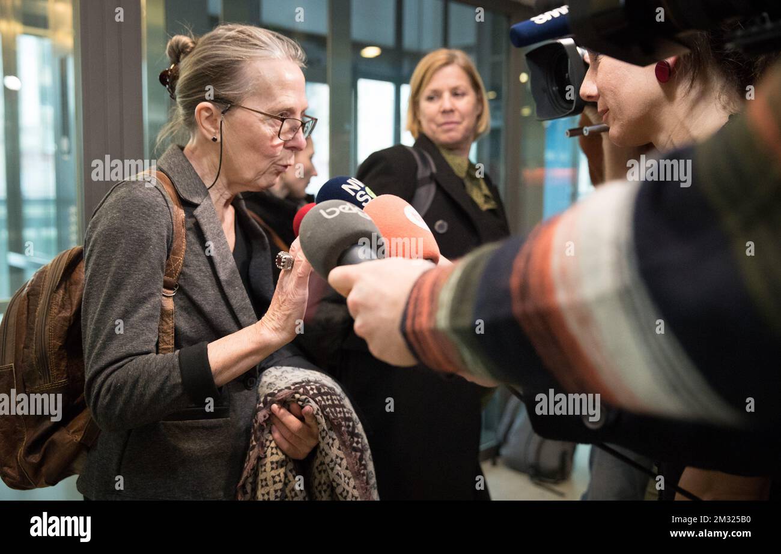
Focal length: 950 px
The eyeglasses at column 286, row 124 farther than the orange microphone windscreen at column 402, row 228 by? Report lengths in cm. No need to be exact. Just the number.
20
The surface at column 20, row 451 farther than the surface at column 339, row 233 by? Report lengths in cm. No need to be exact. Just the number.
28
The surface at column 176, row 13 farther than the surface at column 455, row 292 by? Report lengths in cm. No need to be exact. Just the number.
52
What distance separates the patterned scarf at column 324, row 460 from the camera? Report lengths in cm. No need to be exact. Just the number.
124
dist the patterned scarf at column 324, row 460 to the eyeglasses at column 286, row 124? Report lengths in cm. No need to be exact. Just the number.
44
